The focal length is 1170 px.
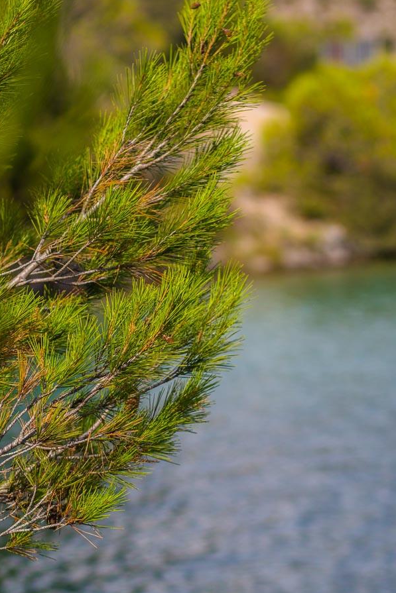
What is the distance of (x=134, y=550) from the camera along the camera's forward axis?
1310 cm

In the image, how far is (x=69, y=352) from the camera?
10.6 ft

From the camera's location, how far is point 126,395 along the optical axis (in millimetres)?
3367

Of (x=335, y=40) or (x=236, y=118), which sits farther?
(x=335, y=40)

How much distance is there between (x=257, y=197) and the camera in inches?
1541

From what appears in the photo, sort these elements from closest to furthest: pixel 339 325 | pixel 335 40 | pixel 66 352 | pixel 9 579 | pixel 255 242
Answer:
1. pixel 66 352
2. pixel 9 579
3. pixel 339 325
4. pixel 255 242
5. pixel 335 40

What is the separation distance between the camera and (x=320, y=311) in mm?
28537

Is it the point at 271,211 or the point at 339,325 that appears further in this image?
the point at 271,211

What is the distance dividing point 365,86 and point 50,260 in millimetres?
38686

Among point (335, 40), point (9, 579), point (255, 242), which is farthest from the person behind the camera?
point (335, 40)

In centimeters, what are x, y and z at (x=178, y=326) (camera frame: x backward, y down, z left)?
(-328, 9, 6)

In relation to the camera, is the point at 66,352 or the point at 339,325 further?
the point at 339,325

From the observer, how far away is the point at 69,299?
3341 mm

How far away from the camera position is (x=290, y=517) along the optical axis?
14.3 metres

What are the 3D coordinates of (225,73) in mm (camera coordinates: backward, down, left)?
(-3322, -636, -77)

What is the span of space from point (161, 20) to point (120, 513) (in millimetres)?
34928

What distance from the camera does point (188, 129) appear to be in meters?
3.41

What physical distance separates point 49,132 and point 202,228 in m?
1.34

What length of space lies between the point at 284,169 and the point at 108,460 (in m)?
36.1

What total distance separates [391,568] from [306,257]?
24240 millimetres

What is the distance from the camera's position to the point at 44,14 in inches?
131

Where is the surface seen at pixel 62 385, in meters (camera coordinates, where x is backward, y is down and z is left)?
(-3.28, 0.25, 0.38)

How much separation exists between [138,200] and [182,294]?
31cm
